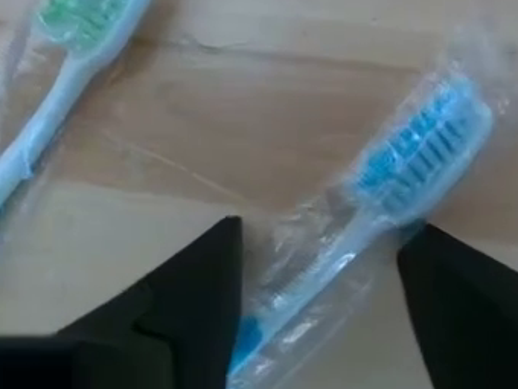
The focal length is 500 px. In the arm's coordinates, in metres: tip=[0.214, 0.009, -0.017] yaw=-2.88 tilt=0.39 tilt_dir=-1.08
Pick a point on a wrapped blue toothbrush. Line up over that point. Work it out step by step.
Wrapped blue toothbrush: pixel (404, 174)
Where the gripper would land: (322, 238)
Gap right in the image ≈ 0.016 m
Gap up in the image ≈ 0.014 m
Image right, in the arm's axes = (cos(yaw), sin(yaw)) = (cos(-2.88), sin(-2.88)) = (-0.966, -0.259)
Image up, in the arm's axes = (-sin(yaw), cos(yaw)) = (0.259, -0.966)
Move = gap right × image right + gap up × image up = 0.016 × (-0.966, -0.259) + 0.014 × (0.259, -0.966) = (-0.012, -0.018) m
Goal = tip + move = (0.214, 0.009) + (-0.012, -0.018) = (0.202, -0.009) m
Length of the move = √((-0.012)² + (-0.018)²) = 0.022 m
Lined up before the move (within 0.02 m)? 0.022 ≥ 0.02, so no
